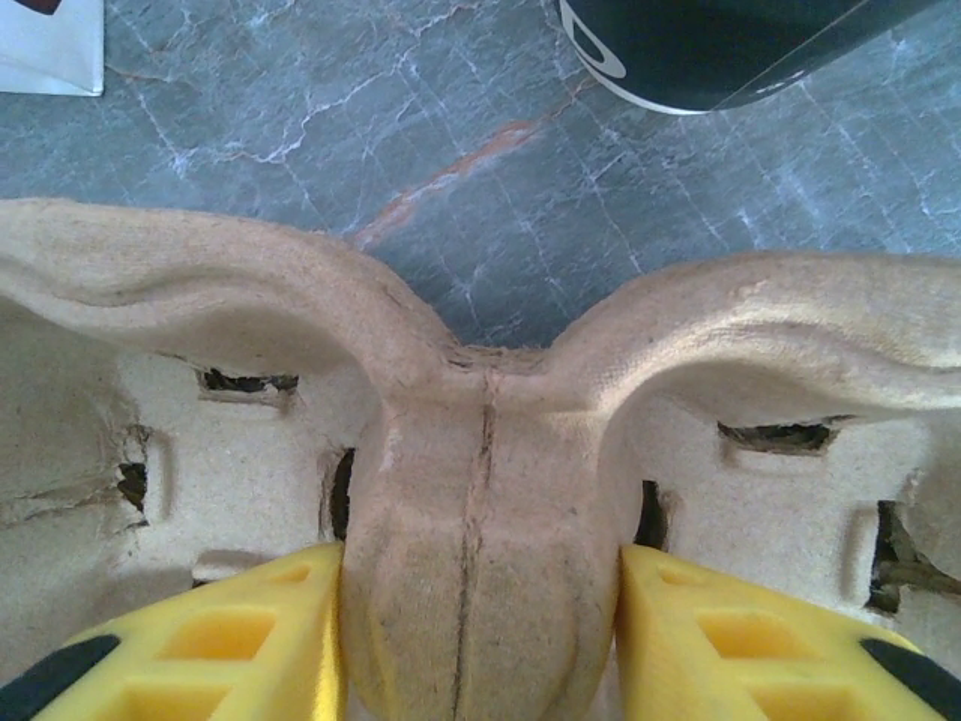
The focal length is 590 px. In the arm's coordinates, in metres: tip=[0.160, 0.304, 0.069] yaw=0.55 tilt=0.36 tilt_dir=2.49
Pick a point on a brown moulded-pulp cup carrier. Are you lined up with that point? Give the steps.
Brown moulded-pulp cup carrier: at (481, 451)
Spot straight below the gripper: (488, 576)
Gap right in the image: about 0.001 m
Gap up in the image: about 0.024 m
Image right, in the arm's axes = (cos(yaw), sin(yaw)) = (cos(0.55), sin(0.55)) = (0.853, 0.523)
Image up, in the arm's axes = (-sin(yaw), cos(yaw)) = (-0.523, 0.853)
Move = gap right * image right + gap up * image up = 0.001 * (0.853, 0.523) + 0.024 * (-0.523, 0.853) = (-0.012, 0.021) m
Target = tip + move = (0.160, 0.304) + (-0.012, 0.021) = (0.148, 0.325) m
Length of the move = sqrt((-0.012)^2 + 0.021^2) = 0.024 m
Lined up (within 0.02 m)? 0.024 >= 0.02, so no
